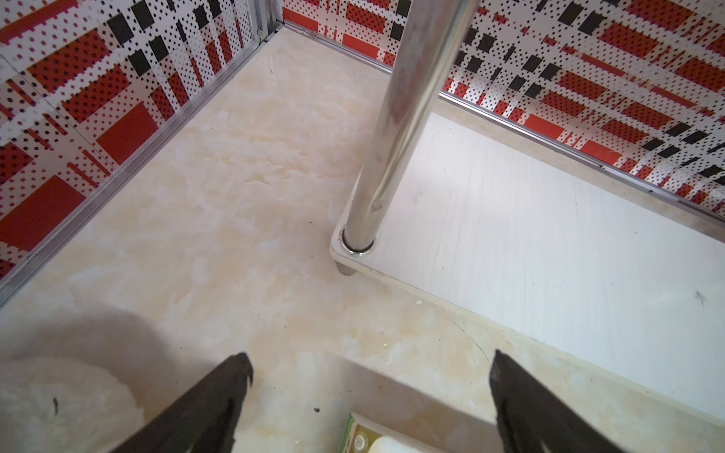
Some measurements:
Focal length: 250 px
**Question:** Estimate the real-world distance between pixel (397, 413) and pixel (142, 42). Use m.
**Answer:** Approx. 0.45 m.

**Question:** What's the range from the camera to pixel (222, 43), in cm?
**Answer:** Approx. 40 cm.

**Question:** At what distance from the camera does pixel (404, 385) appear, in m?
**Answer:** Approx. 0.23 m.

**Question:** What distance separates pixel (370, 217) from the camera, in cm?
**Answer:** Approx. 16 cm.

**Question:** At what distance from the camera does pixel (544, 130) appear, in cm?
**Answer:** Approx. 48 cm.

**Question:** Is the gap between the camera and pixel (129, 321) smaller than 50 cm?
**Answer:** Yep.

